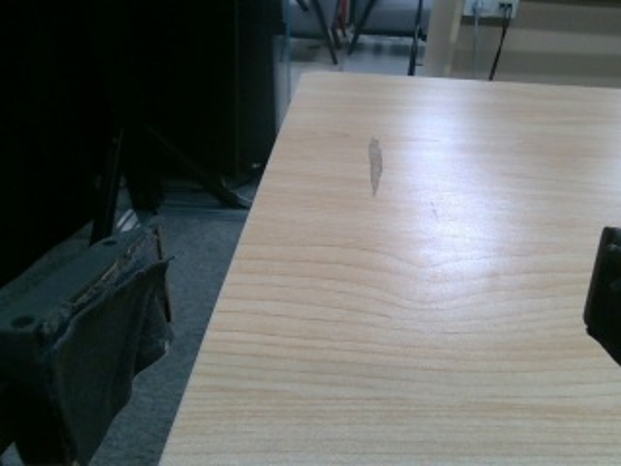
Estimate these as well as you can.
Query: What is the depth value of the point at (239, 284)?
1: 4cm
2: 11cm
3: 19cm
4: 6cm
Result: 3
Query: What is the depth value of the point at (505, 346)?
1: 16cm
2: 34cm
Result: 1
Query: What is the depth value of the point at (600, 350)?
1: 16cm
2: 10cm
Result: 1
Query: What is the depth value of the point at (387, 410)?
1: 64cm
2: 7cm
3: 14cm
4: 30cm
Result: 3
